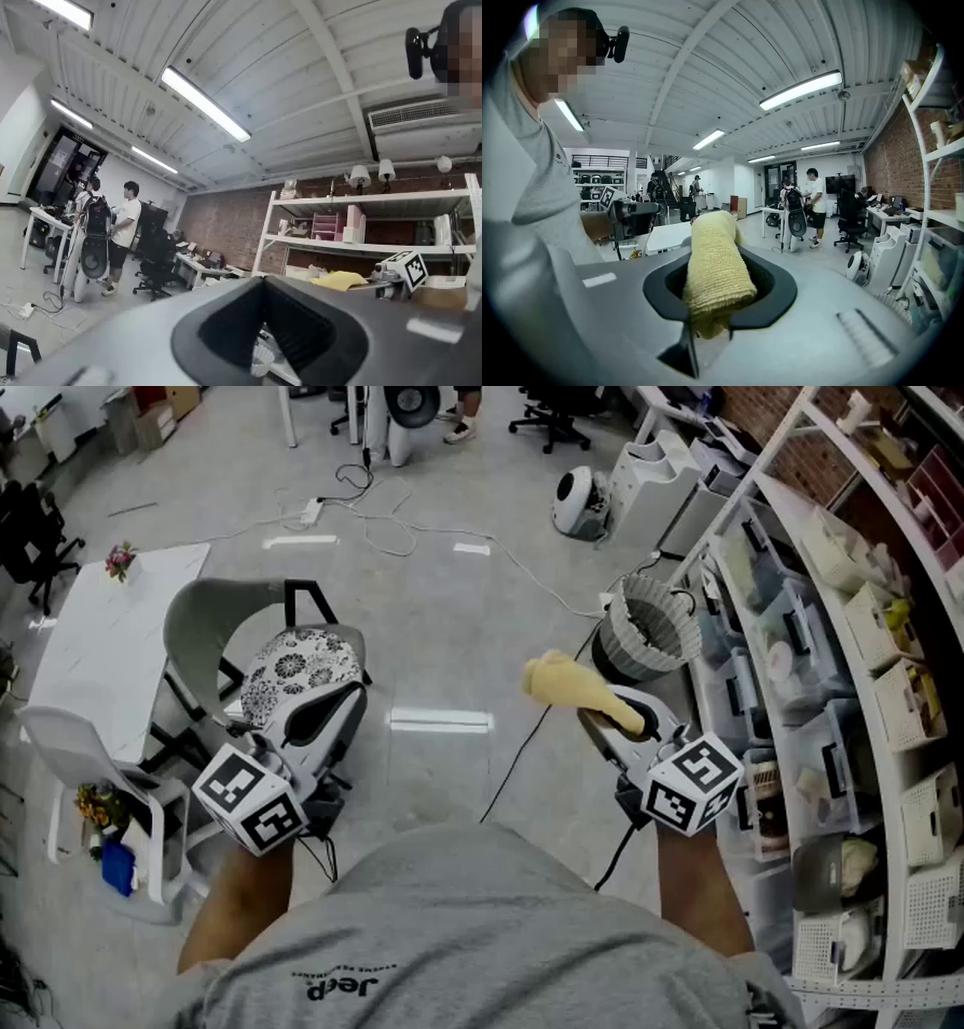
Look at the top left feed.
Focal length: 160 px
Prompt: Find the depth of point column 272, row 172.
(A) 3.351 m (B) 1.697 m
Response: (A)

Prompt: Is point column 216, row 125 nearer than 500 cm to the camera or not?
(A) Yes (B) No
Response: (A)

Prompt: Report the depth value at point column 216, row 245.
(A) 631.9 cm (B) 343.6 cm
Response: (B)

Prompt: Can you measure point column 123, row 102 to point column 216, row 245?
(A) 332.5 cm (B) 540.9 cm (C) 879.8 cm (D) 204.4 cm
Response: (A)

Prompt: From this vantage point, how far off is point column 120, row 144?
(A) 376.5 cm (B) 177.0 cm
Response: (A)

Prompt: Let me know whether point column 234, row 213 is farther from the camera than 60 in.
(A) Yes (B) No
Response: (A)

